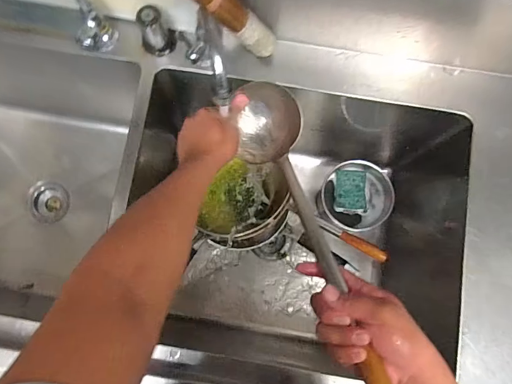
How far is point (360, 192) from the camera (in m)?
0.931
